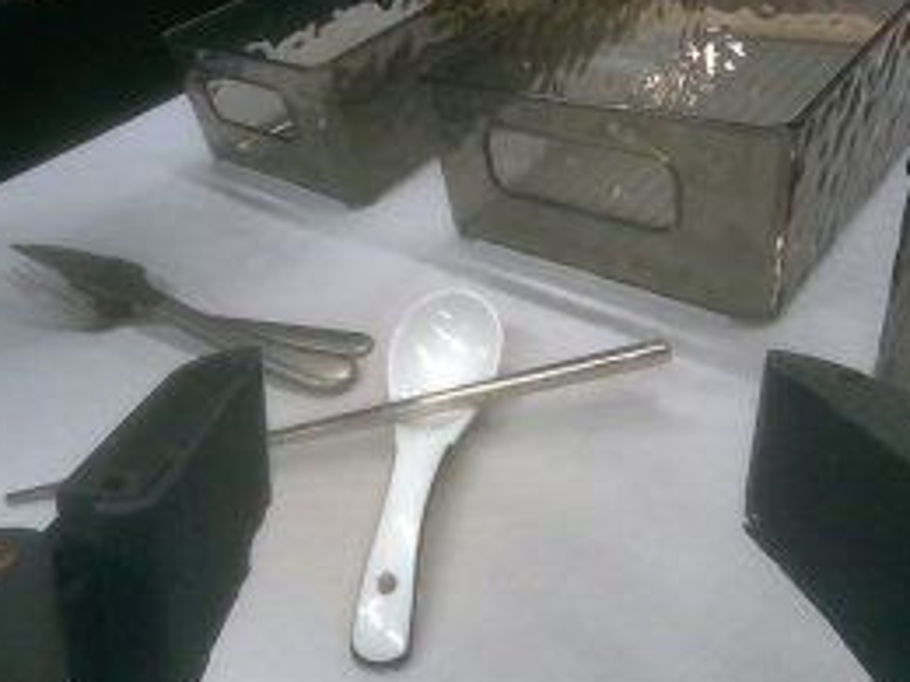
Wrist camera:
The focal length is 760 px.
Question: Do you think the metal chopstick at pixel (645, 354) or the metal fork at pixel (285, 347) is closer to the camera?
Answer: The metal chopstick.

